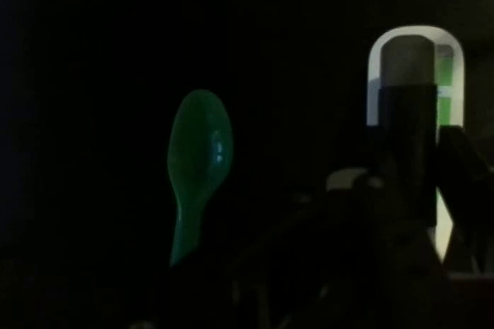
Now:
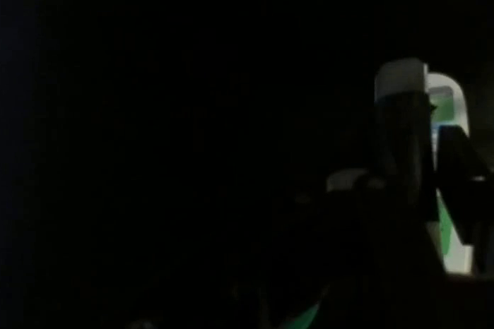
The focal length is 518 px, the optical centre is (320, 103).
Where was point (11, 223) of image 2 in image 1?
out of view
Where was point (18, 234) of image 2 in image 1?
out of view
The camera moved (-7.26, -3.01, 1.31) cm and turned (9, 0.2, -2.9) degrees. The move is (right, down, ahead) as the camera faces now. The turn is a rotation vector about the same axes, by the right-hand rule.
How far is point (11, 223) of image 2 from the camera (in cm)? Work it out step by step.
Match in image 1: out of view, so can't triangulate
Depth ≈ 28.1 cm
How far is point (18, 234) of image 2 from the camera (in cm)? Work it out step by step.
Match in image 1: out of view, so can't triangulate
Depth ≈ 27.8 cm
